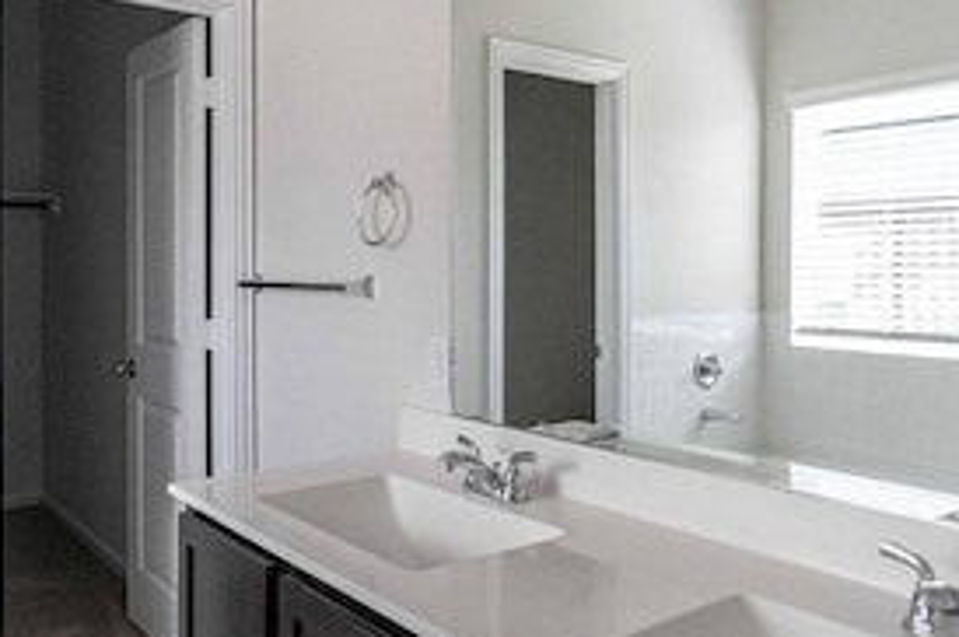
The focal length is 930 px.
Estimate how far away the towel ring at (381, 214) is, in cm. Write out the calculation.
Endpoints: (384, 171), (384, 249)
Actual size ≈ 19.8 cm
Size in pixels = 249 − 171 = 78 px
Distance = focal length × actual size ÷ size in pixels = 930 × 19.8 ÷ 78 = 236.1 cm
